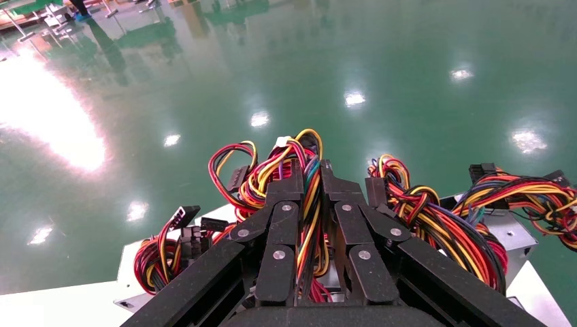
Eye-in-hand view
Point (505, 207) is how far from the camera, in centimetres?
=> Estimated at 26.3 cm.
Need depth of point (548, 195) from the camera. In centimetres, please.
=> Somewhere near 26.0 cm.
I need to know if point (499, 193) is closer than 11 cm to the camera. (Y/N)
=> N
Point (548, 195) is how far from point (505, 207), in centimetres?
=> 3.8 cm or so.
